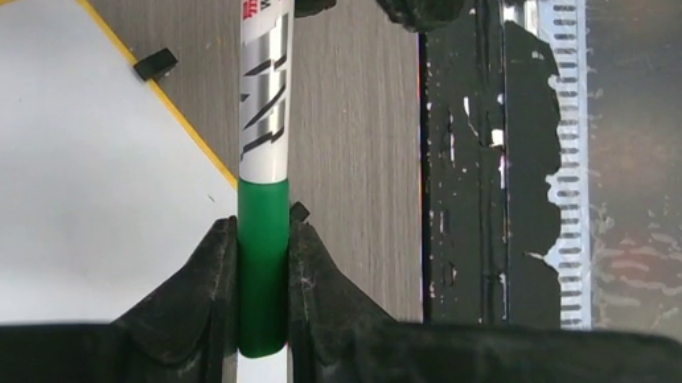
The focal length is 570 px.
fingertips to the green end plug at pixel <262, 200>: 34 mm
